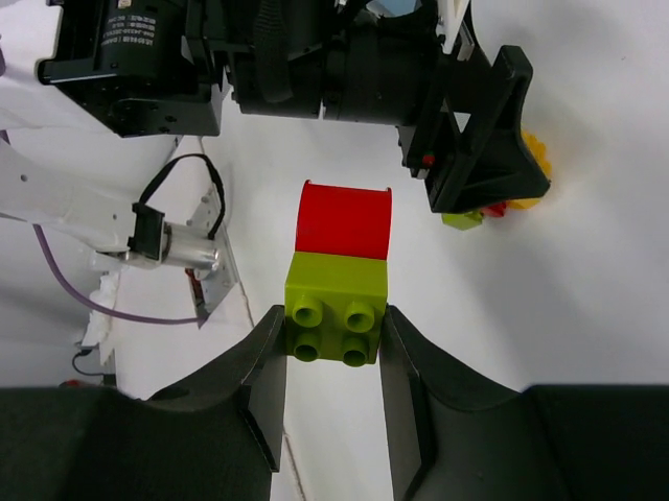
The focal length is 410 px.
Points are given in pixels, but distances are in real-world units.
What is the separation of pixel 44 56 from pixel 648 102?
1.180 ft

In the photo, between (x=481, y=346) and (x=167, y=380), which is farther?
(x=167, y=380)

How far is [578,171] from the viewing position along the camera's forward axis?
0.292 m

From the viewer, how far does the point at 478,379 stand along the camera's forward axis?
0.082m

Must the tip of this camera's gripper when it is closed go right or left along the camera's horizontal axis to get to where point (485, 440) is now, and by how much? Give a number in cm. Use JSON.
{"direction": "right", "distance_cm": 2.0}

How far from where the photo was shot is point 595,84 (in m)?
0.293

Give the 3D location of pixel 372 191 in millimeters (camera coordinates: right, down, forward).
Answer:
(11, -23, 146)

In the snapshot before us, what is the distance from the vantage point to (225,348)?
1.942ft

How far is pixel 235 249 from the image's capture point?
62.6cm

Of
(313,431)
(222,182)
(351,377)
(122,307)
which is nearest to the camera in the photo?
(351,377)

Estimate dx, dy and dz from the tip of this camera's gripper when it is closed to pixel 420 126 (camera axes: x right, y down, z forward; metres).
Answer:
(0.049, -0.097, 0.091)

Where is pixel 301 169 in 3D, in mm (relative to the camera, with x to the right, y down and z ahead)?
(-53, -112, 534)

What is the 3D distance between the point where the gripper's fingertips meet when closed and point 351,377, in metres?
0.287

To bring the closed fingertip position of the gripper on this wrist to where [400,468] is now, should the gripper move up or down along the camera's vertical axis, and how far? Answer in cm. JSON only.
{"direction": "down", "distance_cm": 3.0}

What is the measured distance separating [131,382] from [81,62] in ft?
2.585

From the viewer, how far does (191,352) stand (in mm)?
666

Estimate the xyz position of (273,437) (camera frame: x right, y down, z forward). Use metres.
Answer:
(-0.017, 0.046, 0.104)

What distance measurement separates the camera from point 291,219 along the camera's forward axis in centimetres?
53.5

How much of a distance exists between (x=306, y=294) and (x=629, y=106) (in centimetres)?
27.8

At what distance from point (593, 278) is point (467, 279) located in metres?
0.093

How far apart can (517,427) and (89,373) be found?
1.643 m

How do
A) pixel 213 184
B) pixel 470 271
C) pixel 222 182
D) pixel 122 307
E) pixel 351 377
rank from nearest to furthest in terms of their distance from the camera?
pixel 470 271 < pixel 351 377 < pixel 222 182 < pixel 213 184 < pixel 122 307

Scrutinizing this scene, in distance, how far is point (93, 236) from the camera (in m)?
0.490

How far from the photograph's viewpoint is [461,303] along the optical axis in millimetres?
343

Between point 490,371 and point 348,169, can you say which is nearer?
point 490,371

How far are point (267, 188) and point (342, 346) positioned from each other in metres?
0.484
